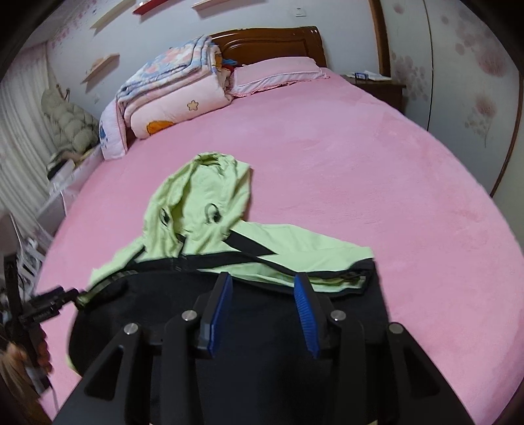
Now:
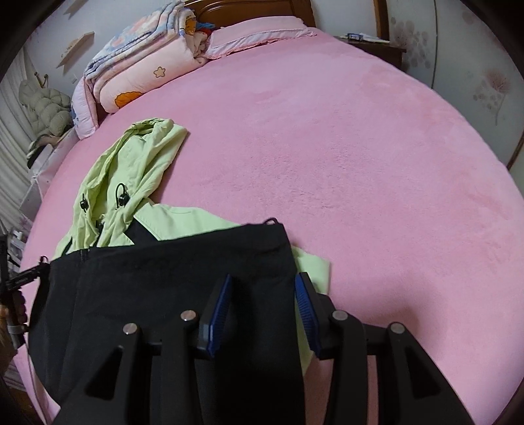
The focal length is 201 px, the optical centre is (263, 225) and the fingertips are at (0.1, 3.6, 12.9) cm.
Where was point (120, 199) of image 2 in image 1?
[214, 216]
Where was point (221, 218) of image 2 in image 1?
[309, 231]
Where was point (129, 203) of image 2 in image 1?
[227, 220]
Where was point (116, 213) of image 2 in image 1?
[207, 227]
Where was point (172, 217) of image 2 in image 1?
[267, 231]
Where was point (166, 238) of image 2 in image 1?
[271, 245]
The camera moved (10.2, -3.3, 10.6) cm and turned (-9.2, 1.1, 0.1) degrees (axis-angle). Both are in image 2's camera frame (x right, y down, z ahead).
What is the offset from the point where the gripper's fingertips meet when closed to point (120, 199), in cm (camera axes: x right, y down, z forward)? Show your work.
Match in image 1: (214, 216)
Lens distortion: too large to triangulate
Depth ~ 22.0 cm
Right of the camera ~ -19.4 cm
Down from the camera ~ -3.5 cm
From the fingertips = (right, down, depth) - fingertips = (-19.4, -3.5, 22.0) - (0.1, 3.6, 12.9) = (-19.5, -7.1, 9.1) cm
Between the fingers? no
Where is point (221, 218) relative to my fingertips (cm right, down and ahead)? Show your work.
Match in image 1: (309, 231)
Lens distortion: small
With the camera's turn undone = (309, 231) rotated by (9.2, -1.1, -0.1) degrees = (305, 199)
Shift in x = 305 - 221 = 84 px
Pixels from centre = 305 - 263 = 42 px
Depth = (focal length * move right - pixels from centre * move ahead) / shift = (201 * 10.2 - 42 * 10.6) / 84 = (2050.2 - 445.2) / 84 = 1605 / 84 = 19.1 cm
Right of the camera = (x - centre x) * depth / focal length = (221 - 263) * 19.1 / 201 = -4.0 cm
Down from the camera = (y - centre y) * depth / focal length = (218 - 225) * 19.1 / 201 = -0.7 cm
From the fingertips = (right, down, depth) - fingertips = (-4.0, -0.7, 19.1) - (0.1, 3.6, 12.9) = (-4.1, -4.3, 6.2) cm
Between the fingers? no
